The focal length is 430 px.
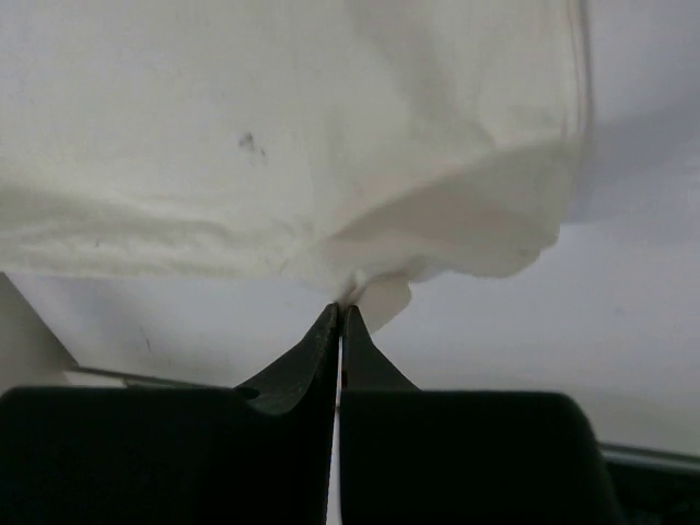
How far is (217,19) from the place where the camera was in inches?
10.09

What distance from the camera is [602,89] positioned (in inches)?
7.56

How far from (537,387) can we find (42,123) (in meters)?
0.481

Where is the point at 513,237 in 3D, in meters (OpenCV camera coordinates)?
(0.089, -0.012, 0.247)

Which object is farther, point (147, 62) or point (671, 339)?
point (147, 62)

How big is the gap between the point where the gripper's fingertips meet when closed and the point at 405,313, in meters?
0.179

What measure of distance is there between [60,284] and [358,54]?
1.802 ft

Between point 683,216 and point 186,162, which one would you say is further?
point 186,162

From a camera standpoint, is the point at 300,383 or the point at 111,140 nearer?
the point at 300,383

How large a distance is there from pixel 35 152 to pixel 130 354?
11.84 inches

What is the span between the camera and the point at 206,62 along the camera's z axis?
27.7 cm

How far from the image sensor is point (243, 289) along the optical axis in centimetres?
39.5

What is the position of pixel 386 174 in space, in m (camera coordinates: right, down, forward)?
(0.017, -0.052, 0.265)

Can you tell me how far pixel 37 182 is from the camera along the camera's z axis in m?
0.452

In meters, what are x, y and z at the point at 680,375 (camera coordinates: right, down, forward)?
(0.190, 0.069, 0.252)

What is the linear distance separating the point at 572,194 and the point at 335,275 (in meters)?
0.168

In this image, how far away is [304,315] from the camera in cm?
37.7

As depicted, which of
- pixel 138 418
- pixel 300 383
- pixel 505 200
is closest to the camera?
pixel 138 418

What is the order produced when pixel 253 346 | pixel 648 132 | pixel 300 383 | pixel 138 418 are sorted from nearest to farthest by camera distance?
pixel 138 418
pixel 300 383
pixel 648 132
pixel 253 346

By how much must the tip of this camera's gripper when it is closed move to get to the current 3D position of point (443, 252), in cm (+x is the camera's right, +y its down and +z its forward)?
(5.8, -2.4, 11.9)

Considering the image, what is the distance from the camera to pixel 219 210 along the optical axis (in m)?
0.351

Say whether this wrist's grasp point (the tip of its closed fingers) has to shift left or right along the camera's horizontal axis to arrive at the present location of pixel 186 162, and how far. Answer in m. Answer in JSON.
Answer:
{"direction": "left", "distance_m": 0.131}

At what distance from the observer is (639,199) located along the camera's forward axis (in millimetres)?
210

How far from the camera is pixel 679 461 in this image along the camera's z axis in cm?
28.6

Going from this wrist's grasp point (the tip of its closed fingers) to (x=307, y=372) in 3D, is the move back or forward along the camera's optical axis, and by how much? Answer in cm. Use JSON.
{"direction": "back", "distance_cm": 6.2}

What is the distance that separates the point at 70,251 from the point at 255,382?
1.633ft

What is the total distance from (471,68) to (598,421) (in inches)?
9.93
